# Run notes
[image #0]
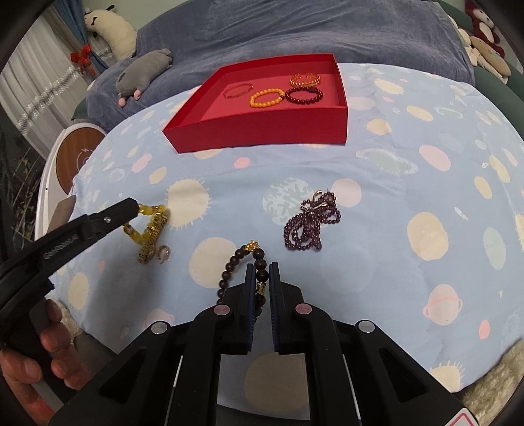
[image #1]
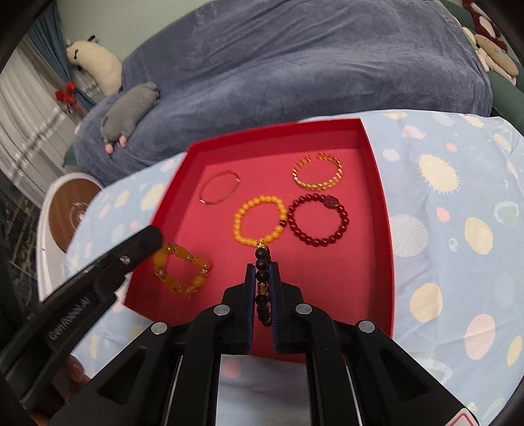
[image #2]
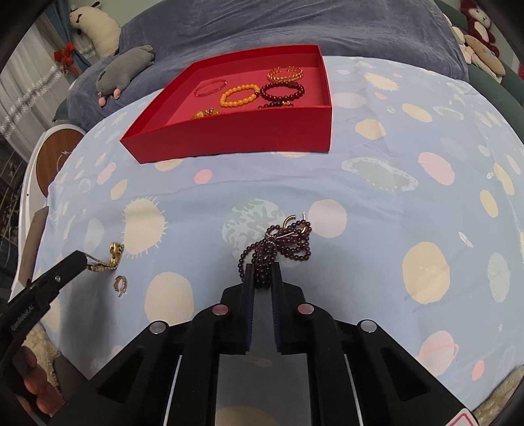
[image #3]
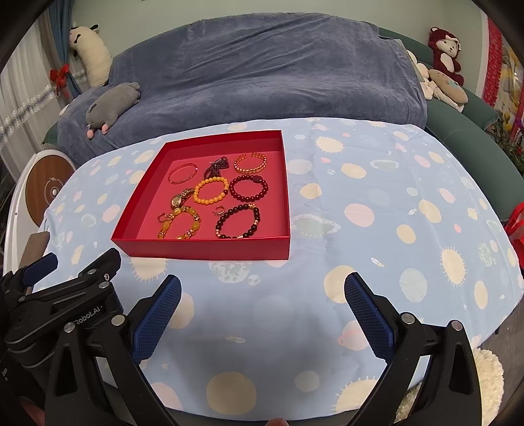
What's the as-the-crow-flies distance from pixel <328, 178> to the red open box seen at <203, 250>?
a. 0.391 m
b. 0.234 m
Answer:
b.
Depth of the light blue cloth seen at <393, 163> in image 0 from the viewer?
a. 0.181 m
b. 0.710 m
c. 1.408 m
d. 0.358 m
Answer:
a.
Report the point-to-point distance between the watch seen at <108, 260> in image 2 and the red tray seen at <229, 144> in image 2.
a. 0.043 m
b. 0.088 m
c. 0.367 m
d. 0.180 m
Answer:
d.
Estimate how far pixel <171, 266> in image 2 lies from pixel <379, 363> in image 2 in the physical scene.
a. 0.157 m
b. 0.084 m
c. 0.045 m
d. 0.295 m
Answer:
a.
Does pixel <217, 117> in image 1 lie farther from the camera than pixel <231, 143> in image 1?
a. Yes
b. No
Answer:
a.
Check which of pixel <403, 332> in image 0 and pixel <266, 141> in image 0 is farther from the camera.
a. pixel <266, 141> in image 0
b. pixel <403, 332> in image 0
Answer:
a.
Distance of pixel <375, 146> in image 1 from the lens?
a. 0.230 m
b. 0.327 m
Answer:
a.
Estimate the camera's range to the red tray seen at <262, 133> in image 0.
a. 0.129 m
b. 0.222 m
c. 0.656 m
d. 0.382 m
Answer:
b.
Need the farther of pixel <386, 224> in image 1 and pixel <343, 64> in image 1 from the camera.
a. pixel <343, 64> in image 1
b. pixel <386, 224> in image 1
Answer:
a.
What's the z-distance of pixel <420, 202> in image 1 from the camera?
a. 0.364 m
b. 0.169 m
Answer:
b.
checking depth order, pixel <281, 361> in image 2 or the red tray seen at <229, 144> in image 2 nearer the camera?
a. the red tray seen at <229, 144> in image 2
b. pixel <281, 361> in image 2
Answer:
b.
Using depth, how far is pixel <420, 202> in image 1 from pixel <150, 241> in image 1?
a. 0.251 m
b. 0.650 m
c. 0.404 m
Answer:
a.
